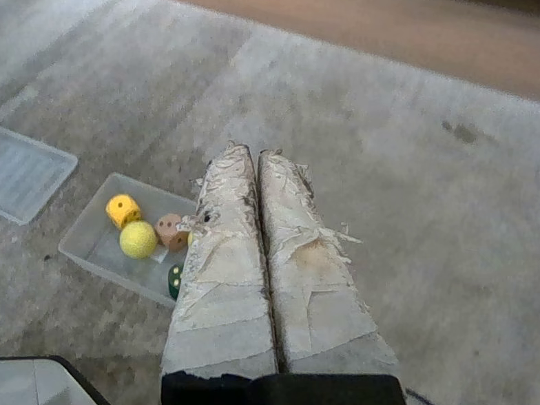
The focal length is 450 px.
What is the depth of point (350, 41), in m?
1.105
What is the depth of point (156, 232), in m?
0.786
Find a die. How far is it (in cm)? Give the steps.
Location: (173, 237)
Edges: (164, 215), (180, 249)
Apparent size = √((180 - 164)² + (249 - 215)²) = 38 px
Physical size ≈ 6.7 cm
Distance from the camera = focal length · physical size / apparent size = 450 · 6.7 / 38 = 79.3 cm
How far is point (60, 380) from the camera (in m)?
0.461
